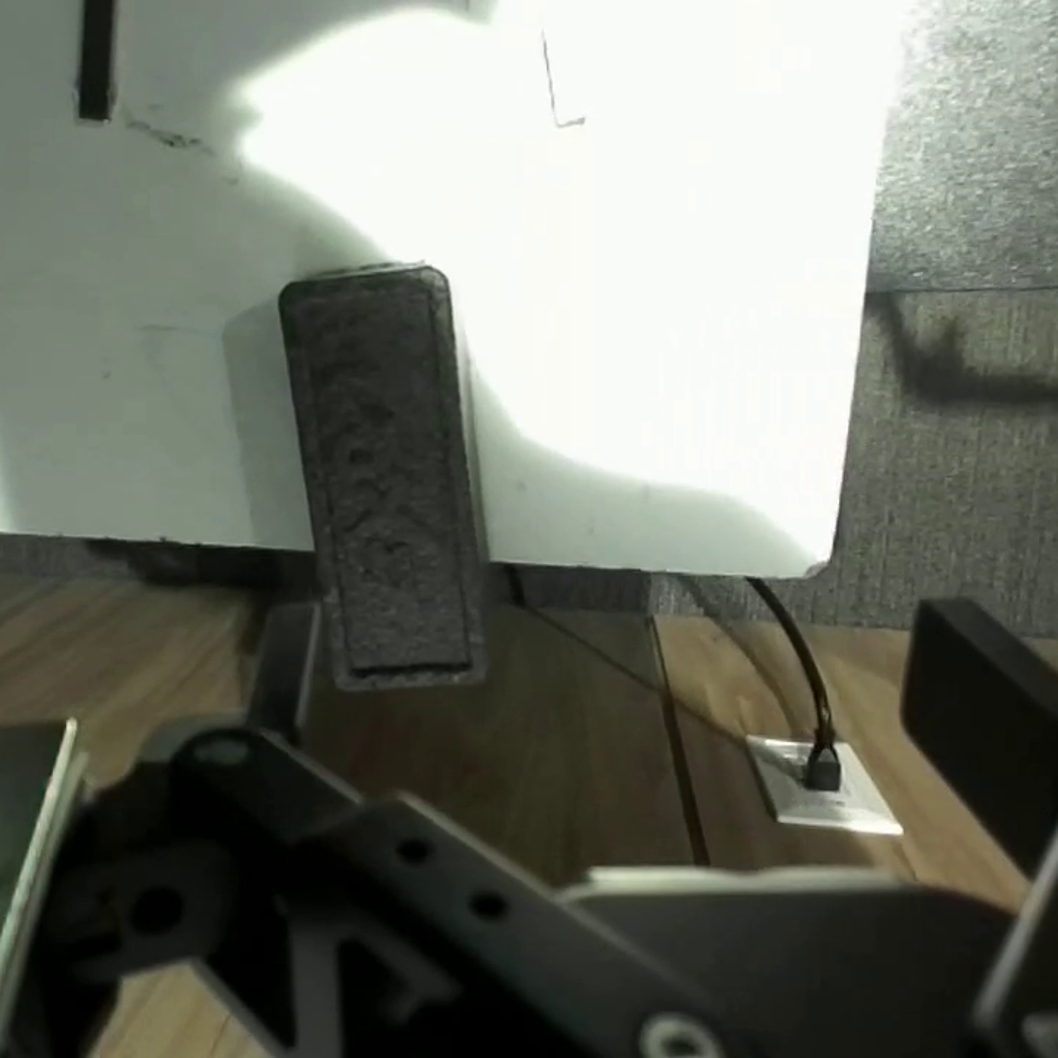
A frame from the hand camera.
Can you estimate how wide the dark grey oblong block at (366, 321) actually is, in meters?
0.05 meters.

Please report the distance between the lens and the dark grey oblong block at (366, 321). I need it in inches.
12 inches.

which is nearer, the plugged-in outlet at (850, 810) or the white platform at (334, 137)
The white platform.

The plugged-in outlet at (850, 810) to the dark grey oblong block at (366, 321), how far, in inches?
25 inches.

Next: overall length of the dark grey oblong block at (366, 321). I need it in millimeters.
123 millimeters.

